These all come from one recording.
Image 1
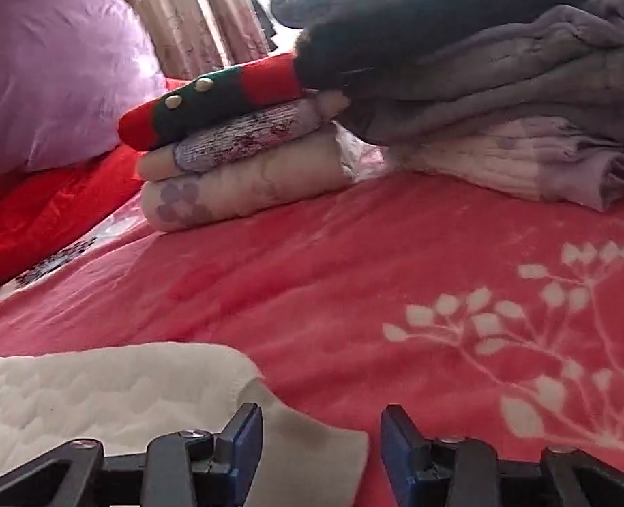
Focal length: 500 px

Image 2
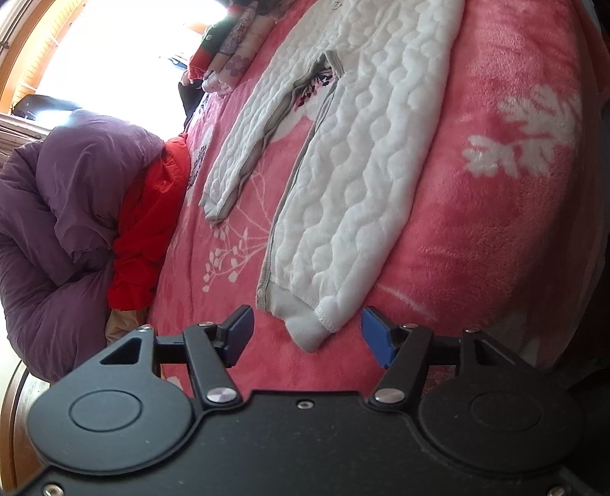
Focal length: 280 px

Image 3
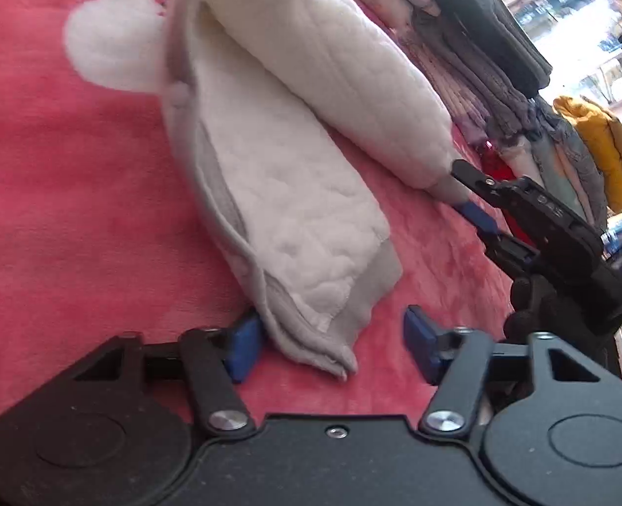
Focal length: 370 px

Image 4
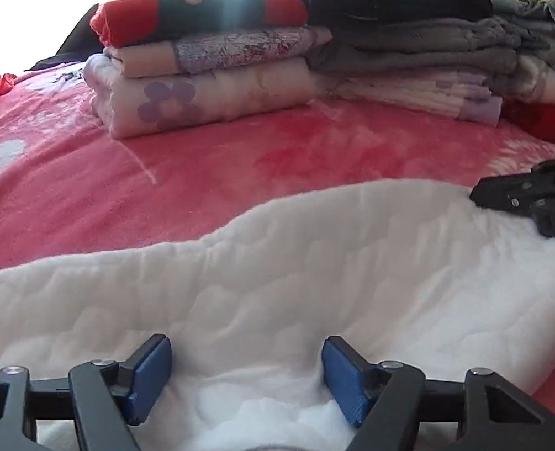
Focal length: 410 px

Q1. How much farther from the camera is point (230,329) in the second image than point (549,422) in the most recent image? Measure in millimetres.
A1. 46

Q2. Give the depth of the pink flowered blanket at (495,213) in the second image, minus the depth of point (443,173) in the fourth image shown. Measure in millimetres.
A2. -178

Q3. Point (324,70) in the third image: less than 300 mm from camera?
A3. yes

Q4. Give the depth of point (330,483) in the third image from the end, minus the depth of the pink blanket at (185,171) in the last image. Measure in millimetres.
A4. -248

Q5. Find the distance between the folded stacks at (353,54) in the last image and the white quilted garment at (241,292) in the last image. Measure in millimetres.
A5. 342

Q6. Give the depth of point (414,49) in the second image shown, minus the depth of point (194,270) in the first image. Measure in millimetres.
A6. -199

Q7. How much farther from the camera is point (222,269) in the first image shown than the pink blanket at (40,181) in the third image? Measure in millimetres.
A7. 259

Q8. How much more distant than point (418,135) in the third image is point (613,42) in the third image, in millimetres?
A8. 987

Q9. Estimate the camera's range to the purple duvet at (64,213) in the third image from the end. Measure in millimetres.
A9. 482

